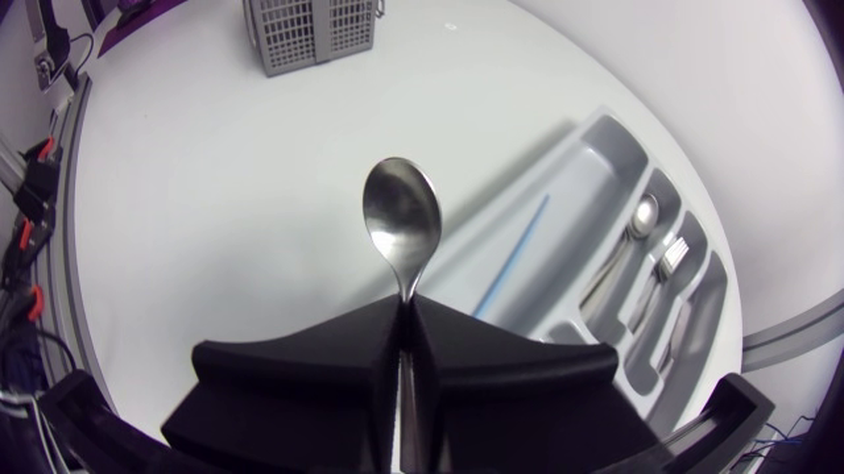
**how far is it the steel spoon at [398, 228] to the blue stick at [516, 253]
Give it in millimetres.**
about 168 mm

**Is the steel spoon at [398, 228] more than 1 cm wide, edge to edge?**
yep

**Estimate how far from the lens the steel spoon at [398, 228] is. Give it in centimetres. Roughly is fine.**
about 10 cm

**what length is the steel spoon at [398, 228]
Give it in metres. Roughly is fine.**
about 0.04 m

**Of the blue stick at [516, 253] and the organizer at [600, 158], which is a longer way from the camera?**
the organizer

